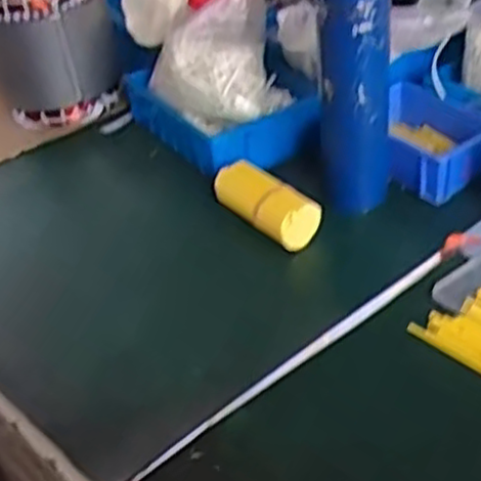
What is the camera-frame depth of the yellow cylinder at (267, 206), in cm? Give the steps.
Edges: (219, 170), (314, 237)
Physical size across the view ≈ 11.1 cm
Size in the image = √((314 − 219)² + (237 − 170)²) = 116 px
Focal length ≈ 750 px
Depth = focal length × physical size / size in the image = 750 × 11.1 / 116 = 71.8 cm
